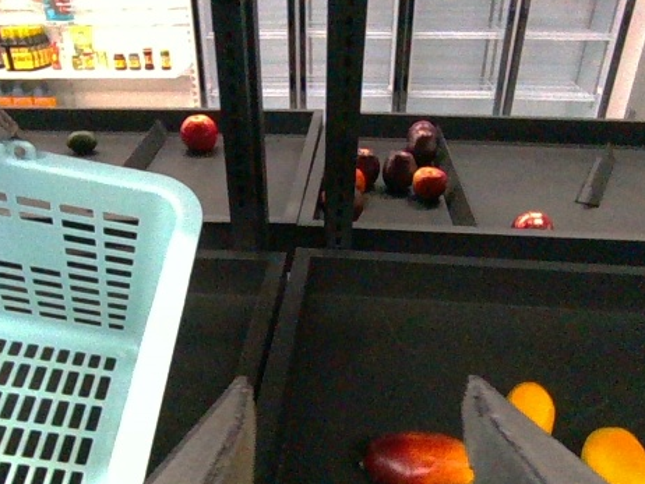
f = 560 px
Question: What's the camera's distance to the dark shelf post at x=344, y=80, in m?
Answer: ~0.753 metres

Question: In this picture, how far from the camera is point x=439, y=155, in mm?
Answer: ~1282 millimetres

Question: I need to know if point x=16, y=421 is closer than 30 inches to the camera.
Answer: yes

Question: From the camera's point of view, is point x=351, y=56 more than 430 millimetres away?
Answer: yes

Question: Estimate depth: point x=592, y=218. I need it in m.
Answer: ~1.050 metres

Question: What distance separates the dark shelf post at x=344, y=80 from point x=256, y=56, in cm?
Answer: ~12.3 centimetres

